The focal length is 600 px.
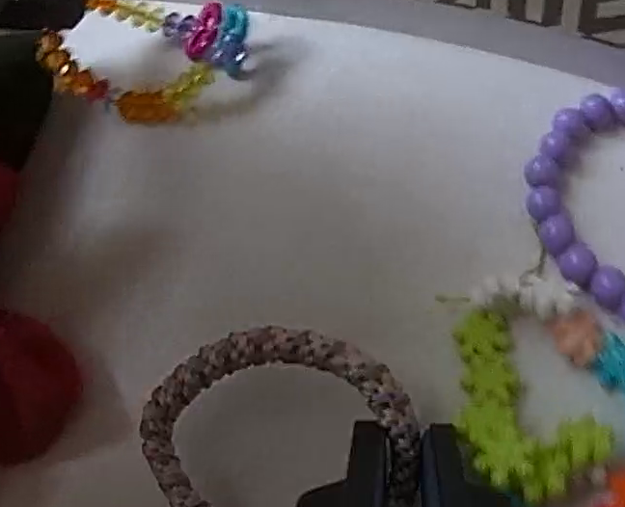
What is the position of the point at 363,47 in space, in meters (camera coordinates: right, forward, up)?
(0.015, 0.181, 0.066)

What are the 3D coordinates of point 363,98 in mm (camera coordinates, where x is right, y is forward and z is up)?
(14, 172, 46)

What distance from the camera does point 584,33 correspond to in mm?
143

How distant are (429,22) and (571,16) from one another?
0.045 metres

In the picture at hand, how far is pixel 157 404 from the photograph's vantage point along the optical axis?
128 millimetres

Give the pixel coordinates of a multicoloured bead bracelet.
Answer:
(556, 401)

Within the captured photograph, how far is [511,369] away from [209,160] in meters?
0.106

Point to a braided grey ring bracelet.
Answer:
(266,430)

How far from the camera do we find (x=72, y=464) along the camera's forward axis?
147 mm

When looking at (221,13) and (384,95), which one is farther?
(221,13)

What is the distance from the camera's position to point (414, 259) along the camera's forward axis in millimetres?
147

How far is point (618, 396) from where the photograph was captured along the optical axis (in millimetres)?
119

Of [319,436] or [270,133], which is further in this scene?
[270,133]

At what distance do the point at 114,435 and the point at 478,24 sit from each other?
155 mm

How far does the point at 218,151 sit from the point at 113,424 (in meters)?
0.085

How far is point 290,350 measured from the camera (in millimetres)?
127

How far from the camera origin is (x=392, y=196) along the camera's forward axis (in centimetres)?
15.6

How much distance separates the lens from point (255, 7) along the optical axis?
19.9 cm

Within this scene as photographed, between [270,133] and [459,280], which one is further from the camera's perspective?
[270,133]
